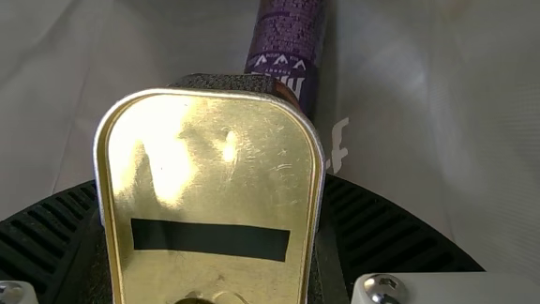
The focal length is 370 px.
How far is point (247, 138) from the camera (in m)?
0.088
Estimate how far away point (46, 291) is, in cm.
7.1
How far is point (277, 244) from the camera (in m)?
0.094
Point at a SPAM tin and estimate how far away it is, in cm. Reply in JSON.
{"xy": [212, 281], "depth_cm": 9.8}
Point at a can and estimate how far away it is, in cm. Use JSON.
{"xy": [292, 22], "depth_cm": 25.0}
